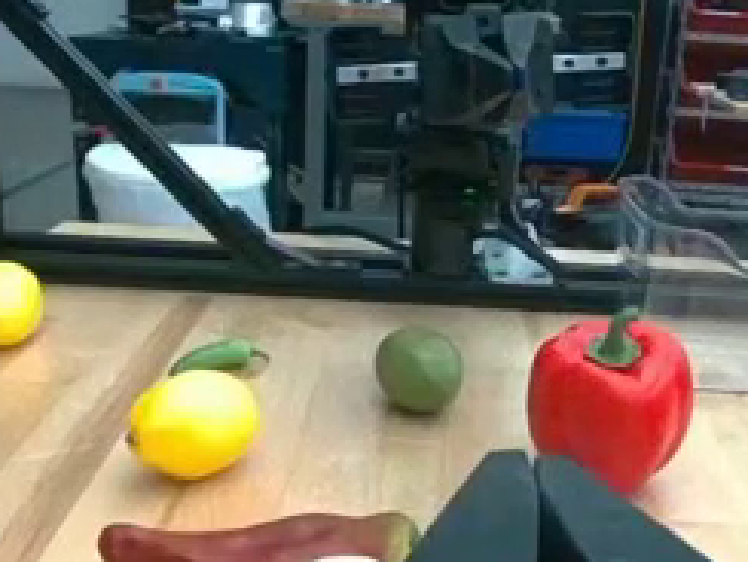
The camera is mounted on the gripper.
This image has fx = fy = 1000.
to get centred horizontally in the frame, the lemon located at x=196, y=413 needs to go right.
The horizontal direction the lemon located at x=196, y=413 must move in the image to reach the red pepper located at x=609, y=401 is right.
